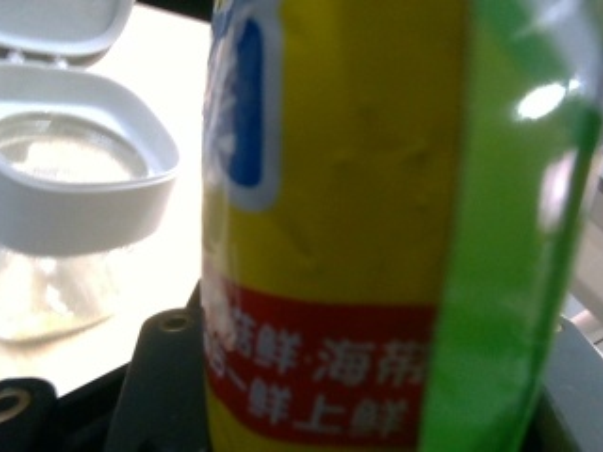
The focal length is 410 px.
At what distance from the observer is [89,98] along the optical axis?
0.179 meters

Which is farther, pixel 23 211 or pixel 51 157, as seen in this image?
pixel 51 157

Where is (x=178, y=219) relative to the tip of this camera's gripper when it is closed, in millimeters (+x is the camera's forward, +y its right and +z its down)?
(183, -96, -11)

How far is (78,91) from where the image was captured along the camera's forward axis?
17.5 centimetres

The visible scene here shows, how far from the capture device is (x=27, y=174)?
12.5 cm

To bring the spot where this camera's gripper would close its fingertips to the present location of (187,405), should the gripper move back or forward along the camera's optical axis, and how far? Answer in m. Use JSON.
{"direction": "back", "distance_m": 0.050}

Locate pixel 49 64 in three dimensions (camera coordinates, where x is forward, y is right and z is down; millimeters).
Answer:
(166, -104, -67)

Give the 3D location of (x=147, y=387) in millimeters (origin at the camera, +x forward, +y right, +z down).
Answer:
(66, -25, 26)

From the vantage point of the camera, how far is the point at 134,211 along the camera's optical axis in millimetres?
156

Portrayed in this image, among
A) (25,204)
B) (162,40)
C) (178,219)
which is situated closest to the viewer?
(25,204)

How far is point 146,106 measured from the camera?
0.183 metres

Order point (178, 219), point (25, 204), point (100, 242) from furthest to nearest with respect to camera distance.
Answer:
point (178, 219), point (100, 242), point (25, 204)

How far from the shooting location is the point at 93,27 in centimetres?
17.7

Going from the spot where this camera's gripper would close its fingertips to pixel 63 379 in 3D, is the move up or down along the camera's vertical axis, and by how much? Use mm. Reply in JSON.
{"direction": "down", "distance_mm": 65}

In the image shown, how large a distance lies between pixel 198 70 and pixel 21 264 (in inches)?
12.85

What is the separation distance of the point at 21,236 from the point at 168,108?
0.276 meters

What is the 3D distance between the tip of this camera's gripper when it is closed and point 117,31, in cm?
14.8

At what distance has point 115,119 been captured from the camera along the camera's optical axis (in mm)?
184

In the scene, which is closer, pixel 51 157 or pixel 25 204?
pixel 25 204

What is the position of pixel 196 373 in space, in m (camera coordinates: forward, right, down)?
(0.070, -0.018, 0.025)

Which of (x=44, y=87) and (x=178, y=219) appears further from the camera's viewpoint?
(x=178, y=219)

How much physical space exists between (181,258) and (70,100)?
125 millimetres

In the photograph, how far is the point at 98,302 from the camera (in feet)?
0.729

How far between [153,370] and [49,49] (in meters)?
0.161

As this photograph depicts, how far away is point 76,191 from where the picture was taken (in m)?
0.132

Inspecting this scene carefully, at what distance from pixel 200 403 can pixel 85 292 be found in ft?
0.621

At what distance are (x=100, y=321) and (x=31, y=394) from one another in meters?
0.166
